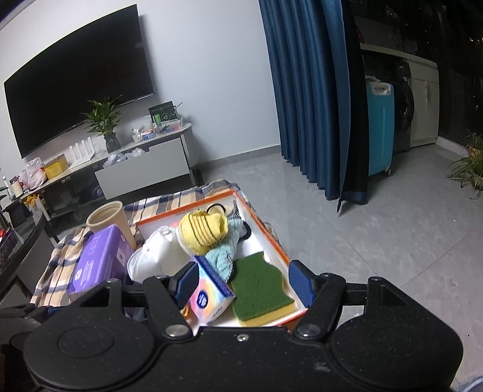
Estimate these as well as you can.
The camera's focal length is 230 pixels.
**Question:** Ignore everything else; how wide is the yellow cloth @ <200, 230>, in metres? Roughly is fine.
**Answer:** It measures about 0.07m.

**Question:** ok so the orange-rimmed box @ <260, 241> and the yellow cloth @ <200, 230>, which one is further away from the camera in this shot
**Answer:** That's the orange-rimmed box.

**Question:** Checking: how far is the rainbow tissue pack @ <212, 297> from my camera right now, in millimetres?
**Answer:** The rainbow tissue pack @ <212, 297> sits about 241mm away.

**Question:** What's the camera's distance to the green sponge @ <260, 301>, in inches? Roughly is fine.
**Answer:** Looks like 9in.

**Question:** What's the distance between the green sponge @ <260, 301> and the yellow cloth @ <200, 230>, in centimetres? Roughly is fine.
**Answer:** Roughly 13cm.

